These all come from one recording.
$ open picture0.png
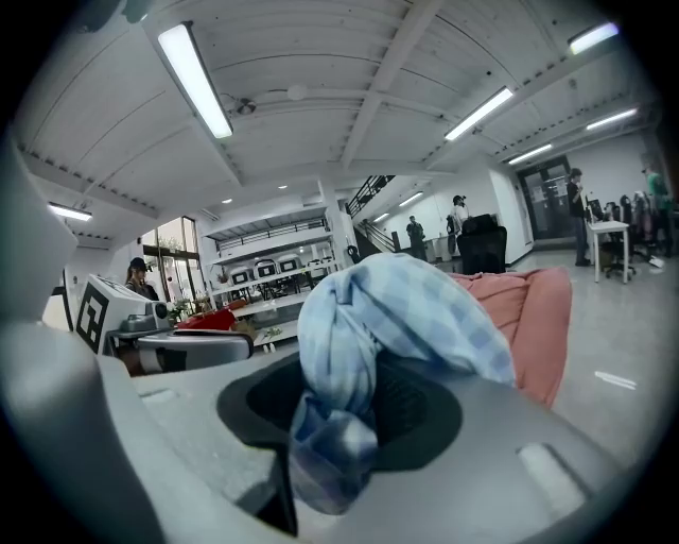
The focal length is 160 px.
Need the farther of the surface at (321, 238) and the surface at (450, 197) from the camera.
the surface at (450, 197)
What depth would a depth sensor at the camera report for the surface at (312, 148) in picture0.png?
2.25 metres
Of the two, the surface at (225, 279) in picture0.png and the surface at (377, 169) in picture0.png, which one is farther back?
the surface at (377, 169) in picture0.png
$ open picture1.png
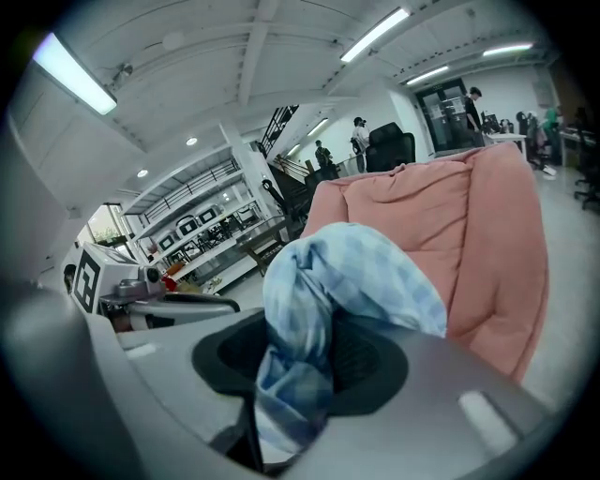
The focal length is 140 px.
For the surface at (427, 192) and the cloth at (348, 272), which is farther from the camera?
the surface at (427, 192)
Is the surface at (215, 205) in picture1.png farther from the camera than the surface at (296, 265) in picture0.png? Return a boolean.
false
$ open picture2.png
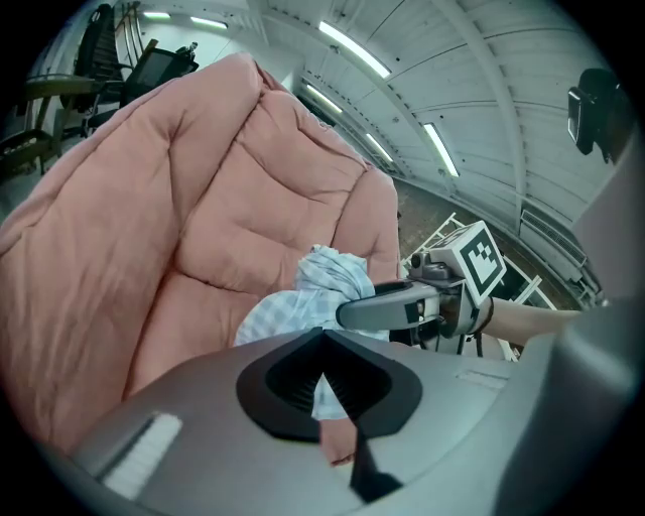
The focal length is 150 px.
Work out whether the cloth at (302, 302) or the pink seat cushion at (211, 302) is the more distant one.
the pink seat cushion
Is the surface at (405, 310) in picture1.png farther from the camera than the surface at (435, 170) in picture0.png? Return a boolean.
false
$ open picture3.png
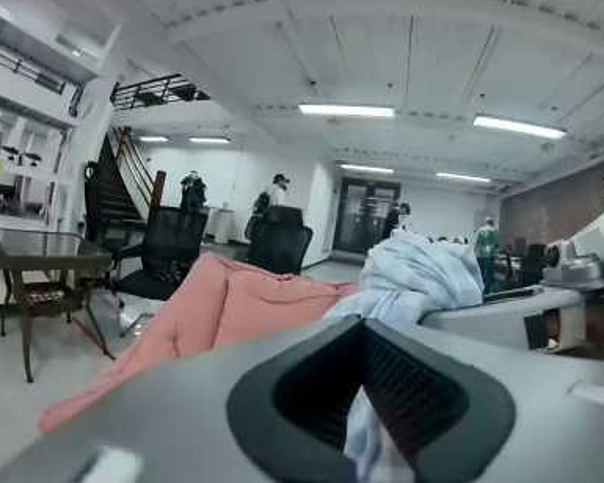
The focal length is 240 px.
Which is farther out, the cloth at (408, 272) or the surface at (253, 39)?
the surface at (253, 39)
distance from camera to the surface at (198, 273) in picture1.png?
2.28 metres
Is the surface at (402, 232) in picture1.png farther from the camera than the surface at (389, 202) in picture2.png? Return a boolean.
false
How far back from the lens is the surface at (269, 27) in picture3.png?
1.91 metres
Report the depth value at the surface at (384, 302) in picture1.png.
0.07 metres
